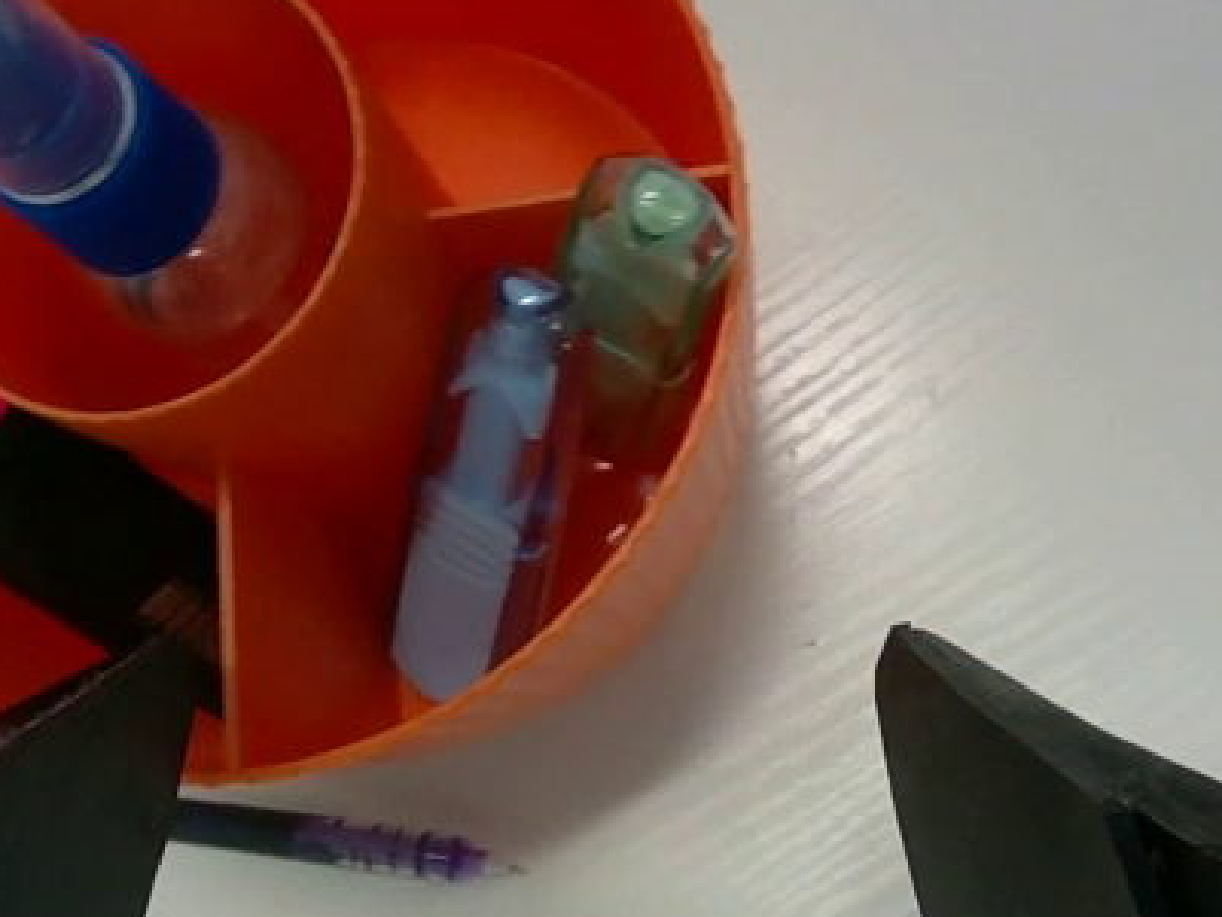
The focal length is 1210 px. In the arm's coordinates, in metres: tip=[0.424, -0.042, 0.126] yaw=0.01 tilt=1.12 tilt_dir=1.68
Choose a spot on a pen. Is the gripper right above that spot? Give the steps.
Pen: pixel (233, 827)
Going straight down, the gripper lands at: (547, 671)
Offset right in the image ≈ -0.085 m
Offset up in the image ≈ -0.021 m
Image right, in the arm's axes = (cos(yaw), sin(yaw)) = (cos(0.01), sin(0.01)) = (1.000, 0.010)
Image up, in the arm's axes = (-sin(yaw), cos(yaw)) = (-0.010, 1.000)
Move = offset right · image right + offset up · image up = -0.085 · (1.000, 0.010) + (-0.021) · (-0.010, 1.000) = (-0.085, -0.022) m
Goal = tip + move = (0.424, -0.042) + (-0.085, -0.022) = (0.339, -0.064) m
Length of the move = √((-0.085)² + (-0.022)²) = 0.088 m
Lined up (within 0.02 m)? 0.088 ≥ 0.02, so no
